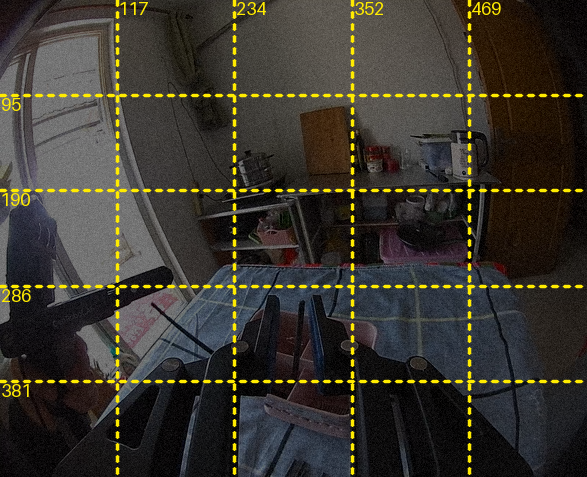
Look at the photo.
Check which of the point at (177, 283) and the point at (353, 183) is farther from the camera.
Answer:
The point at (177, 283) is further away.
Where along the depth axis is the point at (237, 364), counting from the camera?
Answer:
It's 6.9 centimetres away.
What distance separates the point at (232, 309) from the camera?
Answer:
I'd estimate 49.8 centimetres.
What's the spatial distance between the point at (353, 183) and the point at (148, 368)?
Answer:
They're about 115.1 centimetres apart.
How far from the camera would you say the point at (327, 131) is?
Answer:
Looks like 130.0 centimetres.
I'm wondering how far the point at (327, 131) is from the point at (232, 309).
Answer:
I'd say 124.5 centimetres.
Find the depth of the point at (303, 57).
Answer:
110.6 centimetres, roughly.
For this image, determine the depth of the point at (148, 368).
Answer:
Looks like 36.8 centimetres.
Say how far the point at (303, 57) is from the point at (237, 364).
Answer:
Estimated: 166.8 centimetres.
